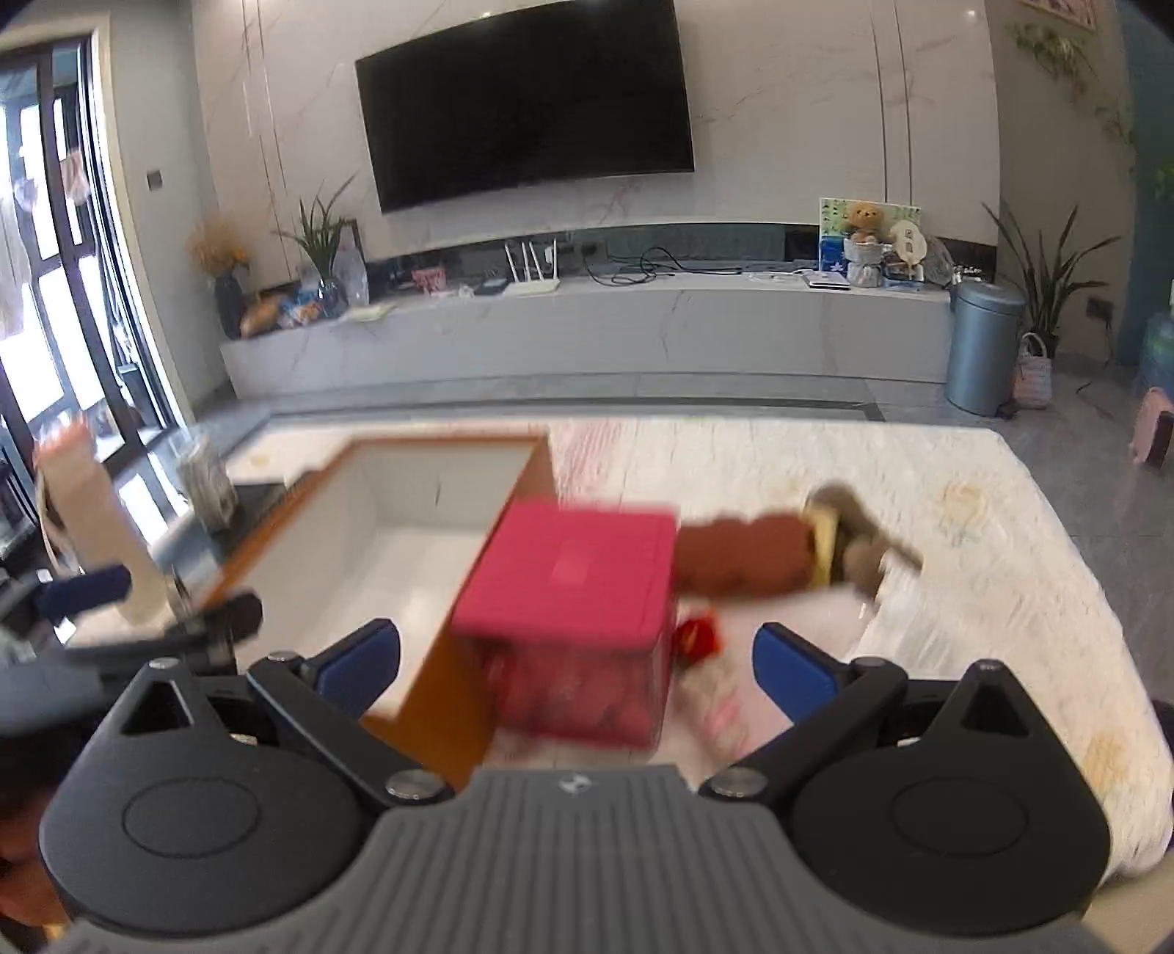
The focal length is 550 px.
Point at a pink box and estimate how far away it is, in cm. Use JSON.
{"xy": [564, 607], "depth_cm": 28.1}
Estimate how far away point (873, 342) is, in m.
1.567
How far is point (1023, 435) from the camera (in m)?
1.281
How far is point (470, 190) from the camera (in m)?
1.703
